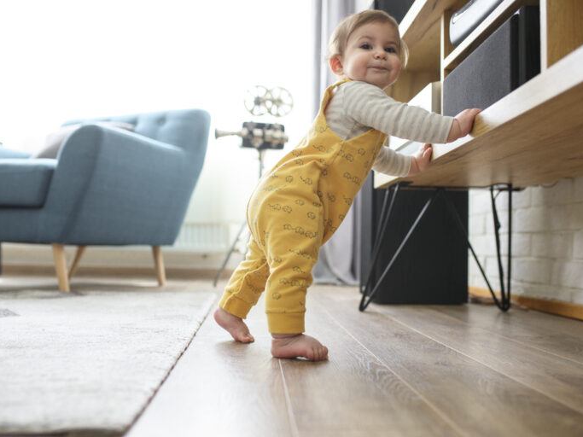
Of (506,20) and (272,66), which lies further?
(272,66)

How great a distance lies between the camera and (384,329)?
130 centimetres

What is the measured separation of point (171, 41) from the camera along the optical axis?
3.27 metres

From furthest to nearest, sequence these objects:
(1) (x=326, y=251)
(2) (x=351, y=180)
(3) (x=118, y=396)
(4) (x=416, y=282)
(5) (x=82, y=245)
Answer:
(1) (x=326, y=251) → (5) (x=82, y=245) → (4) (x=416, y=282) → (2) (x=351, y=180) → (3) (x=118, y=396)

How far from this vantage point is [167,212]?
7.98 feet

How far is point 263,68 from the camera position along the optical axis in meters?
3.22

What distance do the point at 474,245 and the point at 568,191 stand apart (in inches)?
24.1

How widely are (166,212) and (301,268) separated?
5.23 feet

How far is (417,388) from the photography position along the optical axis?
28.8 inches

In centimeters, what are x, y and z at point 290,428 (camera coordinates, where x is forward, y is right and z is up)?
(57, 0, -21)

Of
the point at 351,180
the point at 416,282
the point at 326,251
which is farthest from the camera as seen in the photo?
the point at 326,251

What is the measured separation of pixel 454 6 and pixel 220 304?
0.91 meters

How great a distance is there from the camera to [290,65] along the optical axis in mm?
3205

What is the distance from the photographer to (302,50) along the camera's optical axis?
10.5ft

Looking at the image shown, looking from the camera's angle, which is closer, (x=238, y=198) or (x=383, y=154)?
(x=383, y=154)

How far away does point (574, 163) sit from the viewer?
4.07 ft

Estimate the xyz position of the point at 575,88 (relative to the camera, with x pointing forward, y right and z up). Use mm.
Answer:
(659, 337, 154)

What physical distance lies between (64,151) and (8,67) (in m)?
1.71

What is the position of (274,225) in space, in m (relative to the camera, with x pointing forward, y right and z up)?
(0.96, -0.03, -0.01)

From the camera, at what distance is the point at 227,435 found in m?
0.55

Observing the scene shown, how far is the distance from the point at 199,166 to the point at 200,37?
3.74 feet

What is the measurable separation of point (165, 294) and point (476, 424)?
5.16 ft
